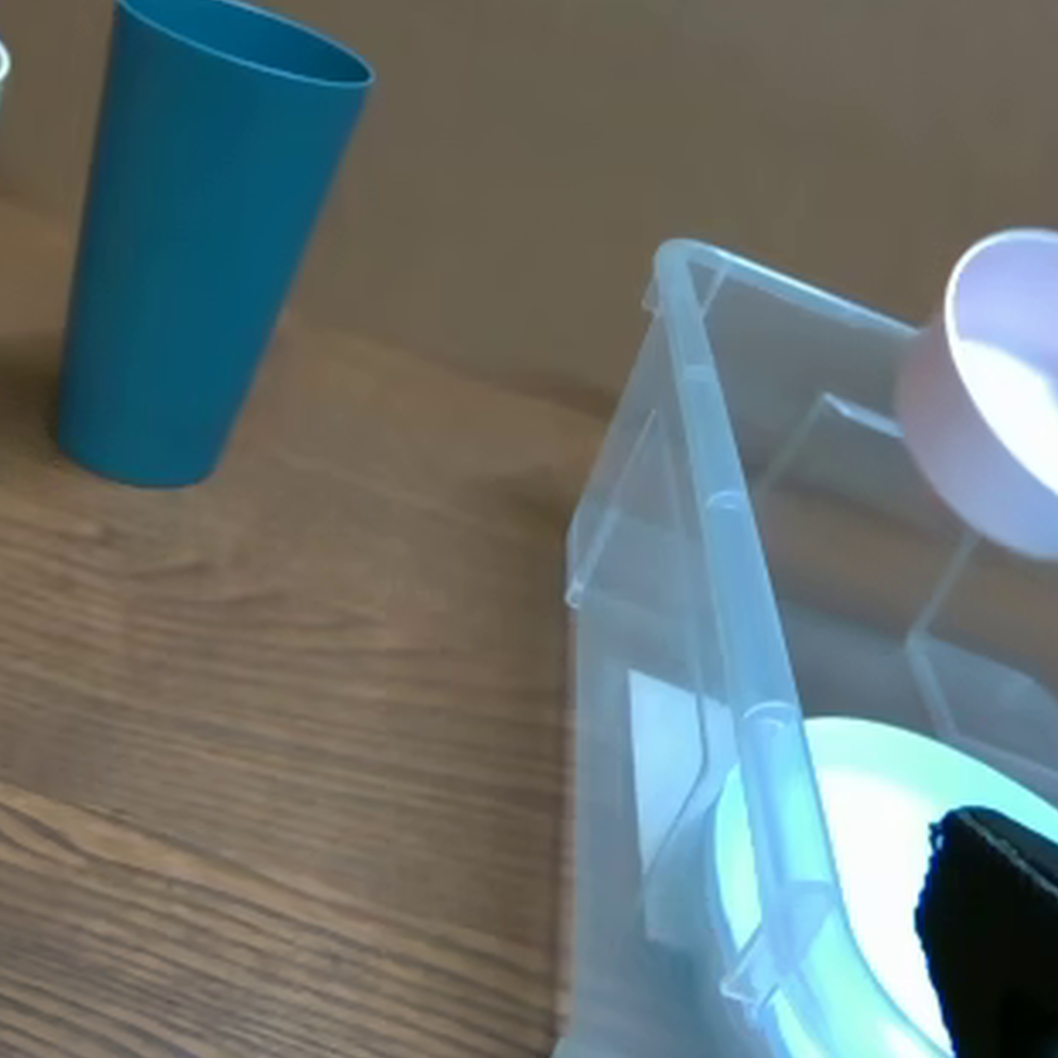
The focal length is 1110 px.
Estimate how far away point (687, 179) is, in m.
0.564
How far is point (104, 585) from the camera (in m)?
0.366
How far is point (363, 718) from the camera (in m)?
0.356
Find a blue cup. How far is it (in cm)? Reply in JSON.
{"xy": [237, 90], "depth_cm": 33.7}
